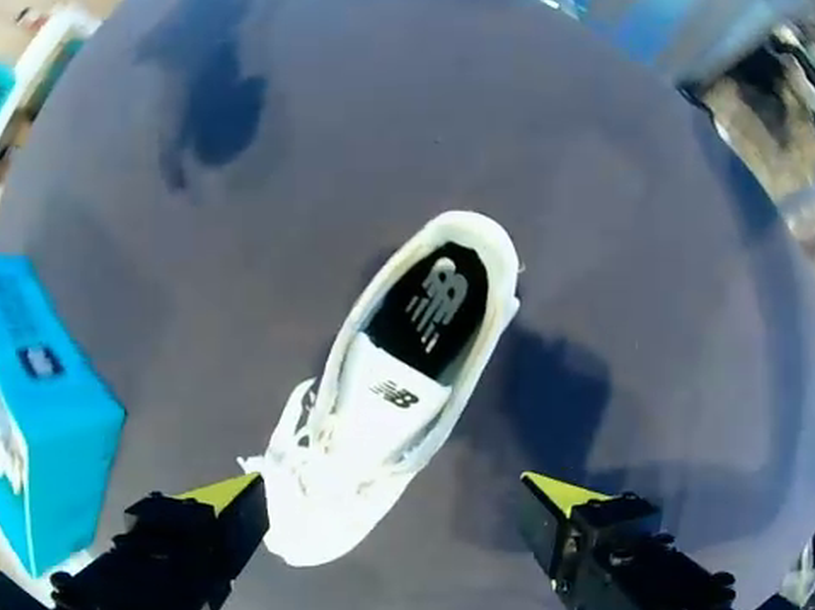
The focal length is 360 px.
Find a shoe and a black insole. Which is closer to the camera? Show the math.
Shoe: at (360, 428), depth ≈ 18.7 cm
Black insole: at (428, 317), depth ≈ 23.4 cm
Comparison: 18.7 < 23.4
Answer: shoe
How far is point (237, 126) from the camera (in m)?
0.281
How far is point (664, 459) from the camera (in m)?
0.254
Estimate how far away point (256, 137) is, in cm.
28.0
